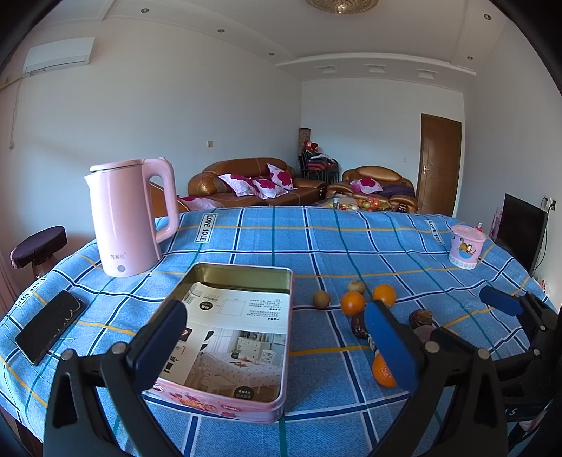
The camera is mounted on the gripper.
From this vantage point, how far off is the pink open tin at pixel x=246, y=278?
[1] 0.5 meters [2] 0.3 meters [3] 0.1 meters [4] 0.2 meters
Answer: [2] 0.3 meters
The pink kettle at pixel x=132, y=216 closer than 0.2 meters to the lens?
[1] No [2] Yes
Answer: [1] No
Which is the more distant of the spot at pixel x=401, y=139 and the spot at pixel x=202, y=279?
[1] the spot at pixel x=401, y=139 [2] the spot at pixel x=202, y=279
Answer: [1] the spot at pixel x=401, y=139
